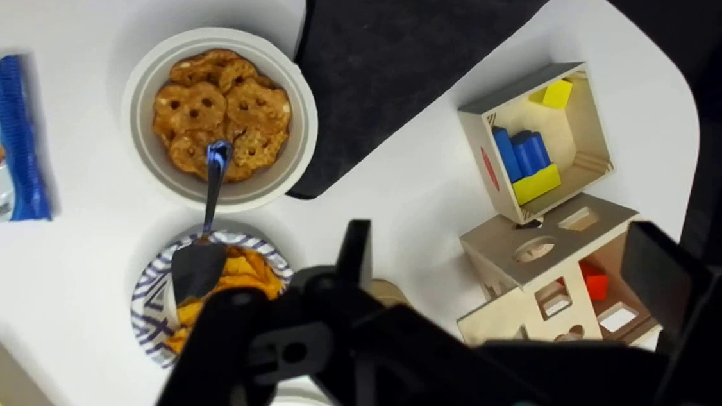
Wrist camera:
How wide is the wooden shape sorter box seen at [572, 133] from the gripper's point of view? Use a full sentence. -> The real-world width of the wooden shape sorter box seen at [572, 133] is close to 14.3 cm.
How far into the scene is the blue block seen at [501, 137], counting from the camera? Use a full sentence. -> In camera coordinates, the blue block seen at [501, 137] has a depth of 51.0 cm.
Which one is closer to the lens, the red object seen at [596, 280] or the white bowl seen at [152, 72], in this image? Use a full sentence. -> Between the white bowl seen at [152, 72] and the red object seen at [596, 280], the nearer to the camera turns out to be the white bowl.
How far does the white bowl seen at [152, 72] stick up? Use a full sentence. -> The white bowl seen at [152, 72] stands 6.1 cm high.
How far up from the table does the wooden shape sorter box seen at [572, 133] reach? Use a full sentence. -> In this pose, the height of the wooden shape sorter box seen at [572, 133] is 6.0 cm.
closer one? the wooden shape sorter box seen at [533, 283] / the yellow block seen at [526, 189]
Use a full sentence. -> Of the wooden shape sorter box seen at [533, 283] and the yellow block seen at [526, 189], the one in front from the camera's view is the wooden shape sorter box.
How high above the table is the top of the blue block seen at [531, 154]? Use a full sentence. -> Measured up from the table, the highest point of the blue block seen at [531, 154] is at 3.6 cm.
